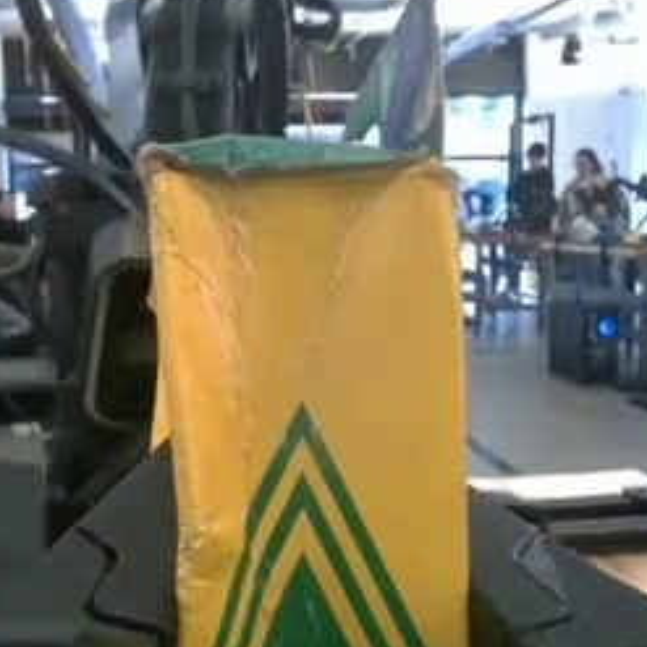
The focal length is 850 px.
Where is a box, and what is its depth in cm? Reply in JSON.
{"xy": [305, 491], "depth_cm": 6.9}
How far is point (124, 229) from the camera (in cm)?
26.5
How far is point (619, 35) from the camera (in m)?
4.569
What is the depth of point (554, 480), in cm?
74.2
